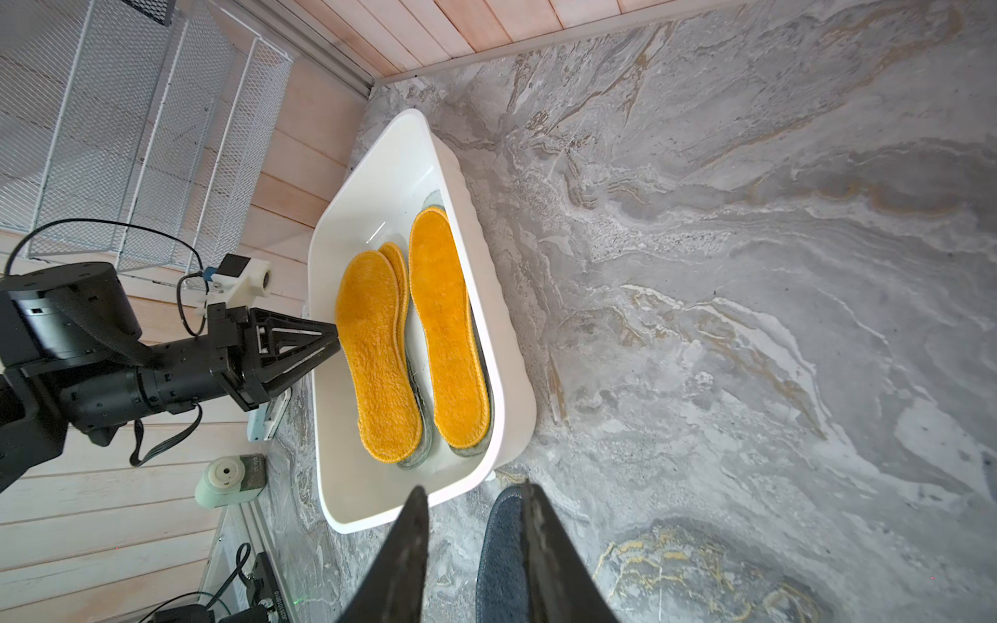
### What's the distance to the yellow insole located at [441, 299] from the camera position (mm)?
339 mm.

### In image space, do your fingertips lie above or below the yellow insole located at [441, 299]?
Below.

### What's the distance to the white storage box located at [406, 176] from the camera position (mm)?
424 mm.

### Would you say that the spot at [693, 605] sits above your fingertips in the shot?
No.

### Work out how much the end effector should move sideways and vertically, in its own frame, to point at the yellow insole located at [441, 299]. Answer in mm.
Left 39 mm, down 57 mm.

